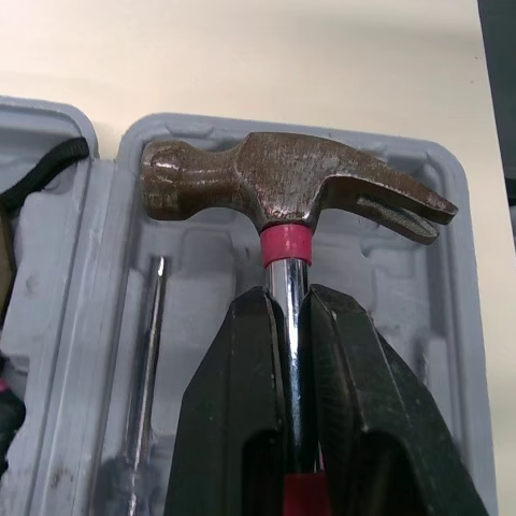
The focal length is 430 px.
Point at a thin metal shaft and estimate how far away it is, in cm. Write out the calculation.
Pixel: (285, 274)
Endpoints: (286, 259), (297, 472)
Size in the image = sqrt((297 - 286)^2 + (472 - 259)^2) = 213 px
Actual size ≈ 4.3 cm
Depth = focal length * actual size / size in the image = 430 * 4.3 / 213 = 8.7 cm
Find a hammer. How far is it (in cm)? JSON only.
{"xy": [277, 177], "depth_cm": 10.2}
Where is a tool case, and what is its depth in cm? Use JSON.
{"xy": [86, 239], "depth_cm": 13.0}
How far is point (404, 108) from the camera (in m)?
0.172
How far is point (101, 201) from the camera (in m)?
0.133
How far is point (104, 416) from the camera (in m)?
0.116
